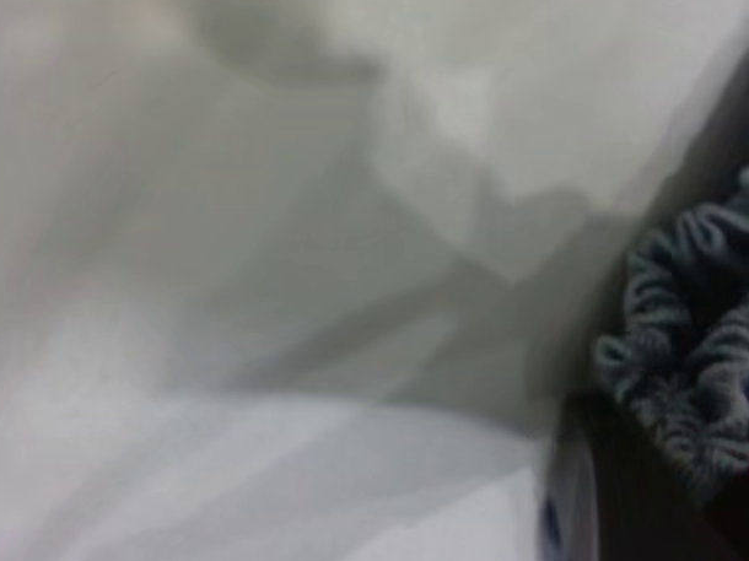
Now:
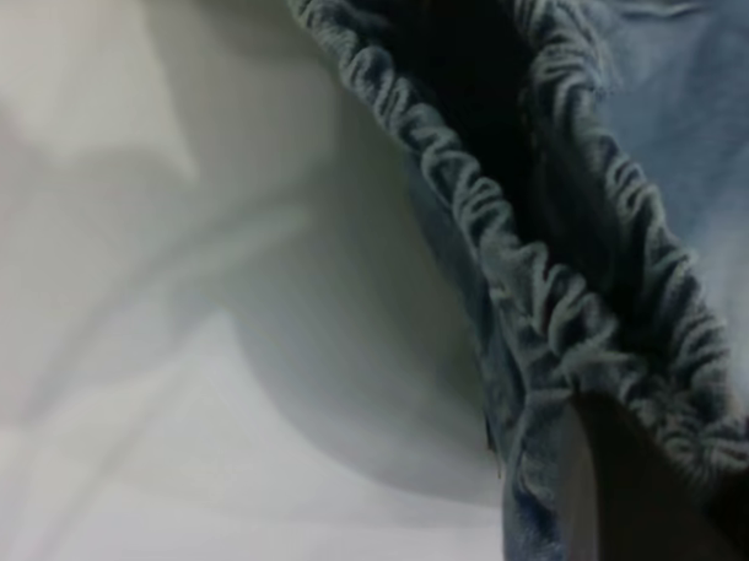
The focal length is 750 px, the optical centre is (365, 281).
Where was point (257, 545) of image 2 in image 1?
out of view
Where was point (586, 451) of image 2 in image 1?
on the gripper
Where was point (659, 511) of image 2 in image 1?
on the gripper
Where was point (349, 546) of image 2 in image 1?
out of view
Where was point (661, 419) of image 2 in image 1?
on the gripper
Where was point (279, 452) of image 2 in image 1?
out of view
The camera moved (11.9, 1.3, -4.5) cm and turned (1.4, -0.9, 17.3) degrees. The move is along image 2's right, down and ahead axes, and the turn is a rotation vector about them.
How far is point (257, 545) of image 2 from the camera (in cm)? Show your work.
Match in image 1: out of view, so can't triangulate
Depth by eye ≈ 26.7 cm
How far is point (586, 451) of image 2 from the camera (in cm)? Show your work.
Match in image 1: it moves with the camera, so can't triangulate
Depth by eye ≈ 10.6 cm
